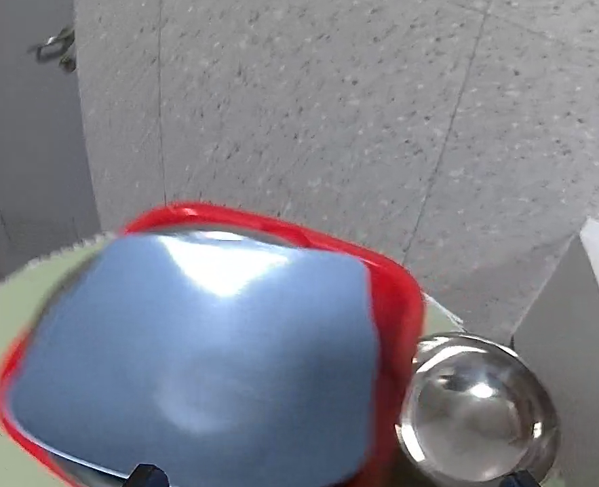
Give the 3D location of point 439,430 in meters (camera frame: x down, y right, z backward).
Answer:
(0.142, 0.108, -0.303)

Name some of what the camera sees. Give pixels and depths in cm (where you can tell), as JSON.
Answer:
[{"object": "grey door", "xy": [12, 85], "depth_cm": 81.7}, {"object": "red tray", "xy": [399, 315]}, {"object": "blue square plate", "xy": [195, 369]}]

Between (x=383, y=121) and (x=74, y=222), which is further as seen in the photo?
(x=74, y=222)

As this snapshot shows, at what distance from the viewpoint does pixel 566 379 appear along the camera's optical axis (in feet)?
2.533

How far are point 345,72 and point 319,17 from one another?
0.115m

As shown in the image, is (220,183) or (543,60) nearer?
(543,60)

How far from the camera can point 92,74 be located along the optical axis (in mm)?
767

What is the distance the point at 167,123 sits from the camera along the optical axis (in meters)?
0.836

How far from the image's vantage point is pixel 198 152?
2.870 feet

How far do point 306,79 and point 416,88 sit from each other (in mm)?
194

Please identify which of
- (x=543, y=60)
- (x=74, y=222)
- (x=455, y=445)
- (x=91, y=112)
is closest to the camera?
(x=455, y=445)

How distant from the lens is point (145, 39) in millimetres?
721

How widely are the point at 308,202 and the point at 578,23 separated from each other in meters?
0.656

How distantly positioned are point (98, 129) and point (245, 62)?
352mm

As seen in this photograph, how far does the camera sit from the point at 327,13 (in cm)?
67.2

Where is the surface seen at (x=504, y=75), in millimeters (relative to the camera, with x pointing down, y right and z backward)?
(-322, 354, -688)

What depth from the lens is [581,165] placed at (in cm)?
76.4

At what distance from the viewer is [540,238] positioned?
0.896 metres
